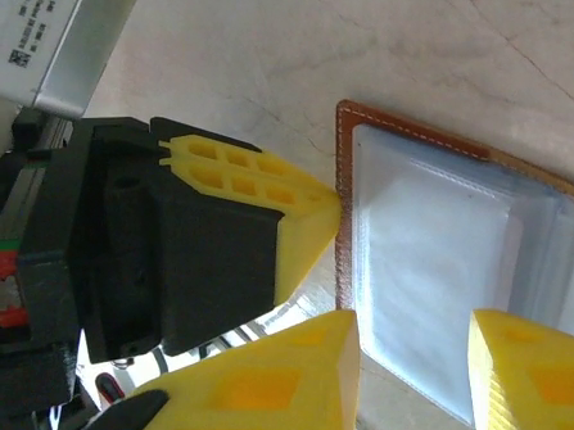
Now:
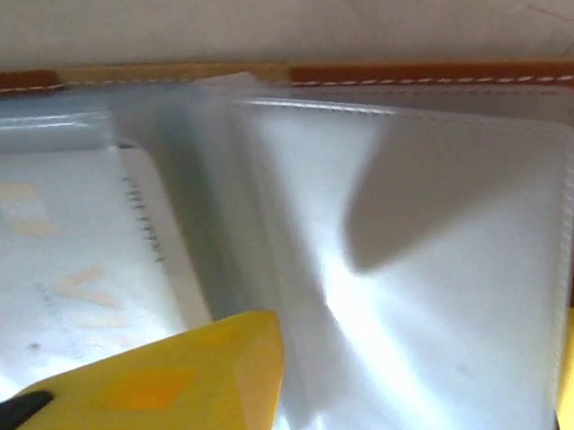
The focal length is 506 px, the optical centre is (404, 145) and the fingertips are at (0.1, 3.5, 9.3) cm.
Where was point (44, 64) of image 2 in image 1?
[485, 144]
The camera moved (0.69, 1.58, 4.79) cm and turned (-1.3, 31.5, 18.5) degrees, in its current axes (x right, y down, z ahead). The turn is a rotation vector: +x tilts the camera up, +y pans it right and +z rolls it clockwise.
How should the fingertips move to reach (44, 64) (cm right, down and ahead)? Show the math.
Match in image 1: (485, 144)
Lens distortion: small
Corrected for the turn = (485, 144) rotated by (1.3, -31.5, -18.5) degrees = (194, 152)
Parallax in x = 194 - 44 = 150 px
Pixels from centre = 194 - 404 = -210 px
Depth = (focal length * move right - pixels from centre * move ahead) / parallax = (506 * 0.69 - (-210) * 4.79) / 150 = (349.14 - (-1005.9)) / 150 = 1355.04 / 150 = 9.0 cm
Right of the camera = (x - centre x) * depth / focal length = (44 - 404) * 9.0 / 506 = -6.4 cm
Down from the camera = (y - centre y) * depth / focal length = (64 - 145) * 9.0 / 506 = -1.4 cm
Offset = (right, down, depth) - fingertips = (-6.4, -1.4, 9.0) - (0.1, 3.5, 9.3) = (-6.5, -4.9, -0.3) cm
Is that point where the fingertips would close? no
